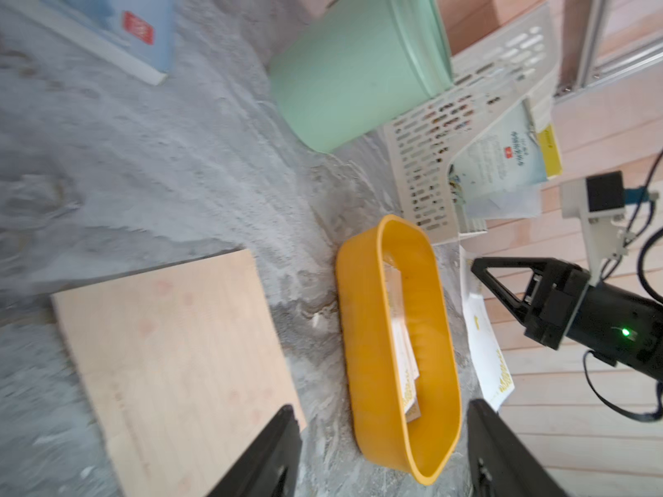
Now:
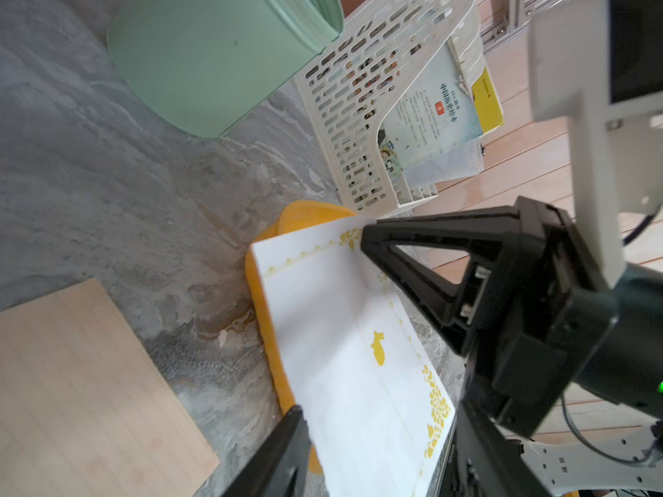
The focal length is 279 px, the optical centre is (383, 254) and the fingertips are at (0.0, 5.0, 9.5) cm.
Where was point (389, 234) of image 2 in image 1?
[489, 261]
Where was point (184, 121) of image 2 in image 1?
[310, 137]
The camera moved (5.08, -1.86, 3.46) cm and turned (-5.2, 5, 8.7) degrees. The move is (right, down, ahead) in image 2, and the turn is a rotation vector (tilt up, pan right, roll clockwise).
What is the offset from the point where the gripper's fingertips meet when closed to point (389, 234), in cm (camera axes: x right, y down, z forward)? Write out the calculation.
Same point in image 1: (489, 261)
Lens distortion: small
Corrected for the turn = (489, 261) rotated by (5.2, -5, -8.7) degrees = (460, 222)
Disparity in x = 460 - 389 = 71 px
Pixels from centre = 460 - 383 = 77 px
Depth = (focal length * move right - pixels from centre * move ahead) / disparity = (279 * 5.08 - 77 * 3.46) / 71 = (1417.32 - 266.42) / 71 = 1150.9 / 71 = 16.2 cm
Right of the camera = (x - centre x) * depth / focal length = (389 - 383) * 16.2 / 279 = 0.3 cm
Down from the camera = (y - centre y) * depth / focal length = (234 - 254) * 16.2 / 279 = -1.2 cm
From the fingertips = (right, down, depth) - fingertips = (0.3, -1.2, 16.2) - (0.0, 5.0, 9.5) = (0.3, -6.2, 6.7) cm
Would the fingertips close on that exact spot? no
